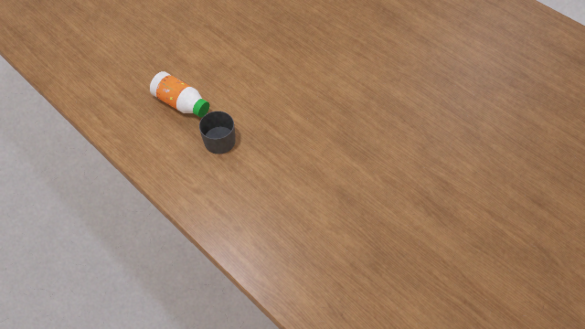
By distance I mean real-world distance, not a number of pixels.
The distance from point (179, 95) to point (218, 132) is 4 inches.
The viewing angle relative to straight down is 32 degrees.
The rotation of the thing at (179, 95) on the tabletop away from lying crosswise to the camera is 34 degrees.
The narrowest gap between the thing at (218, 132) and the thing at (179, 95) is 1 inch.
